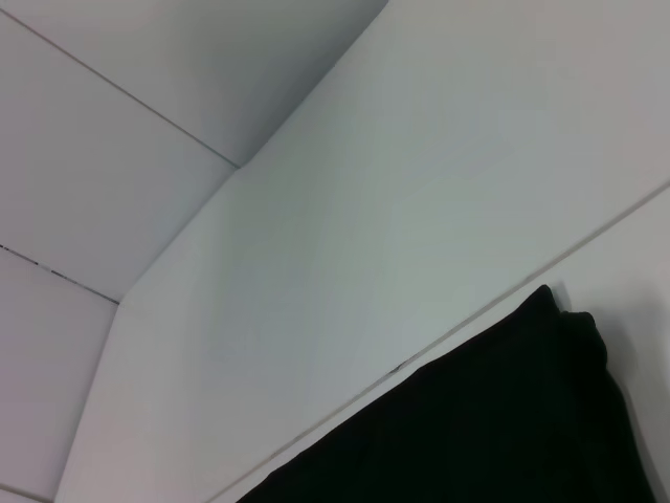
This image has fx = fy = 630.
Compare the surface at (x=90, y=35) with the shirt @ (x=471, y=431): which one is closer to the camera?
shirt @ (x=471, y=431)
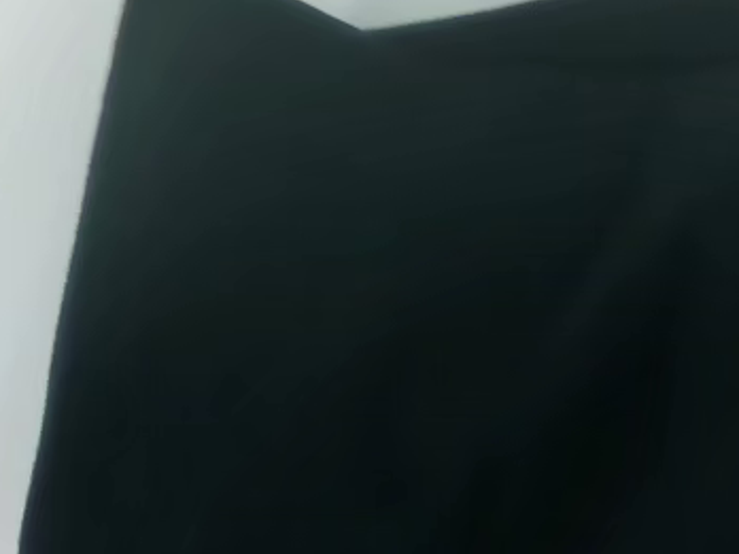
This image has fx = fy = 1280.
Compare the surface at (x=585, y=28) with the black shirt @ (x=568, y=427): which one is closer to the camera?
black shirt @ (x=568, y=427)
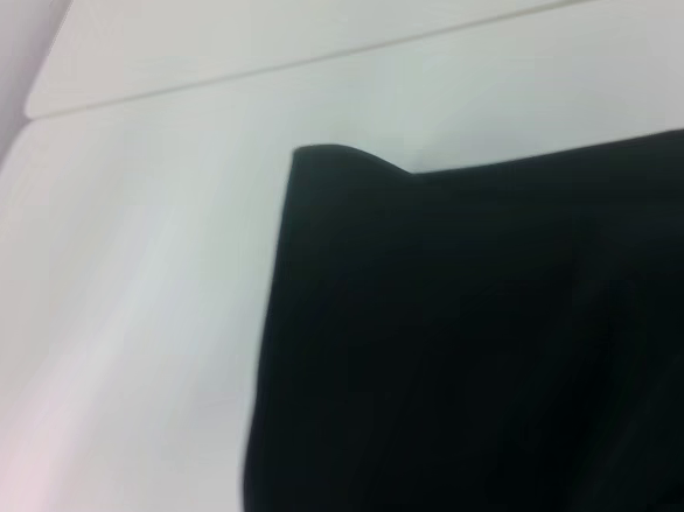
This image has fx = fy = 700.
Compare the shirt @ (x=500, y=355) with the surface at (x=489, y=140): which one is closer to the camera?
shirt @ (x=500, y=355)
